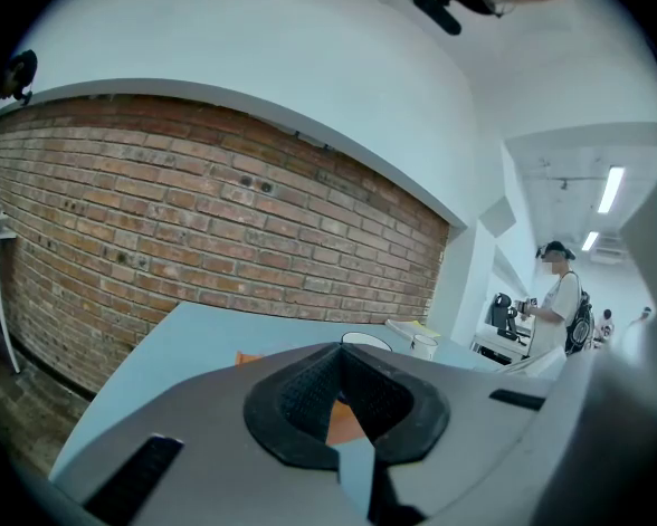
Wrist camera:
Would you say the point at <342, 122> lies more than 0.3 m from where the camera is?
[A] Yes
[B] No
A
